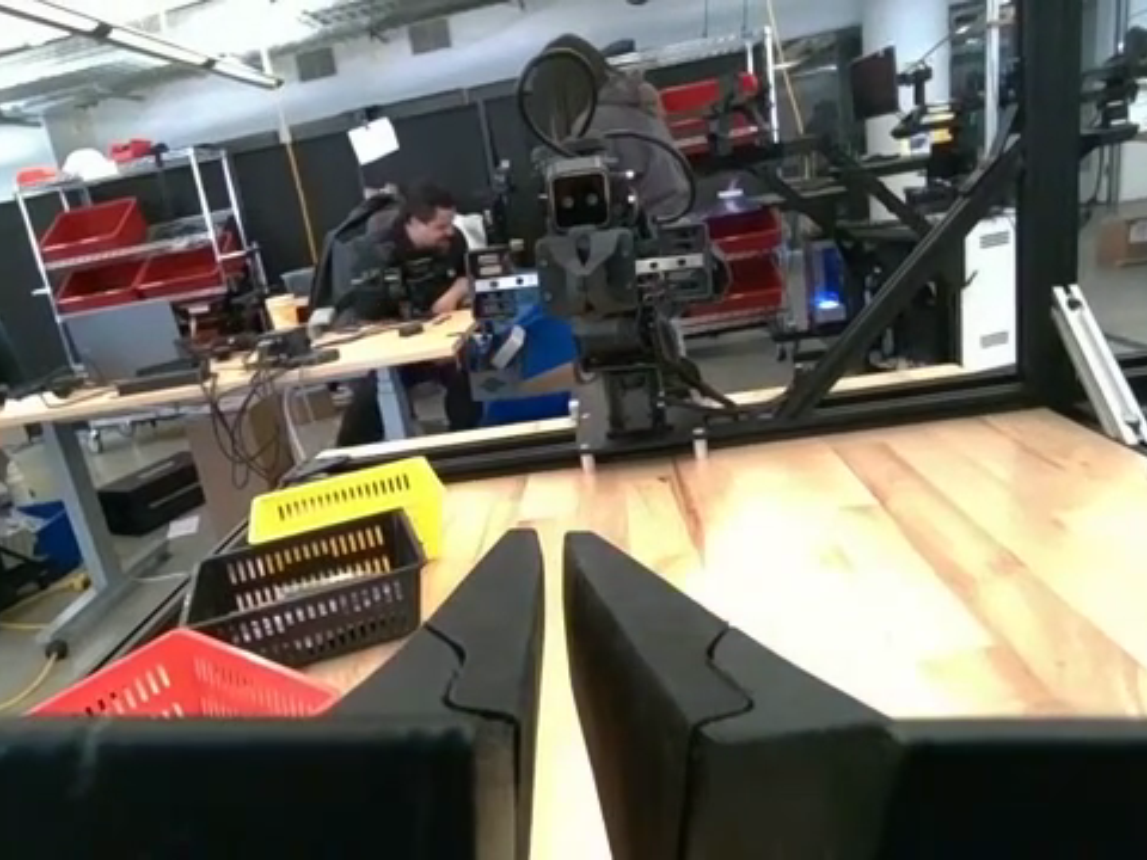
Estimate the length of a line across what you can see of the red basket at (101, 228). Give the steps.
Physical span: about 61.9 cm
Edges: (40, 240), (141, 219)
Apparent span = sqrt((141 - 40)^2 + (240 - 219)^2) = 103 px
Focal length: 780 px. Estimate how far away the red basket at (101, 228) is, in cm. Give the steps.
Distance = focal length * physical span / apparent span = 780 * 61.9 / 103 = 468.8 cm
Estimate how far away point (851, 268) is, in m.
3.32
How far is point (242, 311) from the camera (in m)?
2.65
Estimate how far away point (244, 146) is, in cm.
437.8
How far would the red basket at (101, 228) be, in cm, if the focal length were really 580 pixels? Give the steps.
Distance = focal length * physical span / apparent span = 580 * 61.9 / 103 = 348.6 cm
